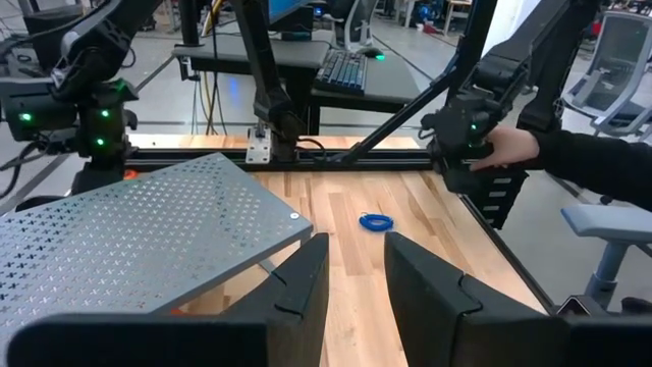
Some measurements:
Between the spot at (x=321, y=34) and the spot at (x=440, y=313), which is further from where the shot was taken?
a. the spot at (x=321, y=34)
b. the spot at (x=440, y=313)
a.
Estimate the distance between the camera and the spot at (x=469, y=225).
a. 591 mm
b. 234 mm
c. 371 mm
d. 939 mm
a.
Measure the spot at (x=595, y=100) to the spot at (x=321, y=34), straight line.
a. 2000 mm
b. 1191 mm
a.
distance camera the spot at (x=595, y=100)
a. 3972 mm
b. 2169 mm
b.
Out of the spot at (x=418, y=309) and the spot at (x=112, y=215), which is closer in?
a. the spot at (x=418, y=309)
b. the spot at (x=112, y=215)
a.
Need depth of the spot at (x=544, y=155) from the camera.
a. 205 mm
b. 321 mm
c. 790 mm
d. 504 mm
d.
